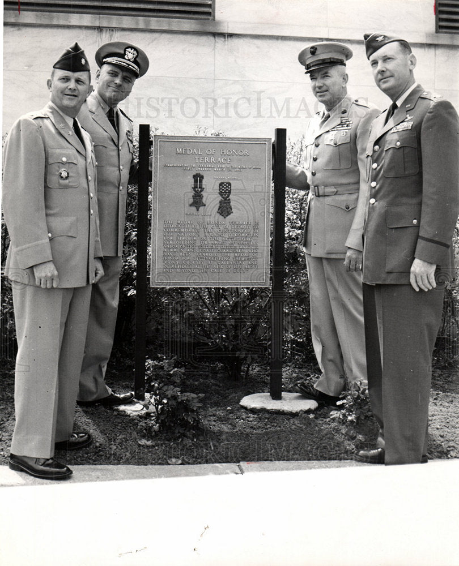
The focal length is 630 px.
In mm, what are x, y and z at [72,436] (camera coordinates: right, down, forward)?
(-894, 878, 3615)

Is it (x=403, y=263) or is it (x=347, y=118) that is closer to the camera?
(x=403, y=263)

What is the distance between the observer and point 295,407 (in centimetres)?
414

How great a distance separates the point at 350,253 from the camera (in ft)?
12.9

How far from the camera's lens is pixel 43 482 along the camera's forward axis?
3.28 meters

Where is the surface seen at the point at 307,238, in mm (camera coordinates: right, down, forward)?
(530, -304, 4281)

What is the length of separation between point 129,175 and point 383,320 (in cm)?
194

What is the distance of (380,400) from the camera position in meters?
3.71

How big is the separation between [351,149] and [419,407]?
5.40 ft

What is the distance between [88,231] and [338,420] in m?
1.91

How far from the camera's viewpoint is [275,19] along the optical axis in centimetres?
366

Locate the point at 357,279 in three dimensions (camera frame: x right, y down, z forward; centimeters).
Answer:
(83, -2, 414)

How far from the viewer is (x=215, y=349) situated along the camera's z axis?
14.7 feet

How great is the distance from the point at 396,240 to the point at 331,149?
0.95 m

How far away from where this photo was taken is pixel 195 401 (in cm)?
378

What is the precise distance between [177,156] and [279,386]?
165 cm

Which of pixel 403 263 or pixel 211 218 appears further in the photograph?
pixel 211 218

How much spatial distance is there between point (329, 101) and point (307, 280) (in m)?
1.28

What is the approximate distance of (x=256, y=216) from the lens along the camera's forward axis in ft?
13.4

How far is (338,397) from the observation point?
4.23 meters

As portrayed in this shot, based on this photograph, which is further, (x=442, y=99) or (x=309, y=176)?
(x=309, y=176)
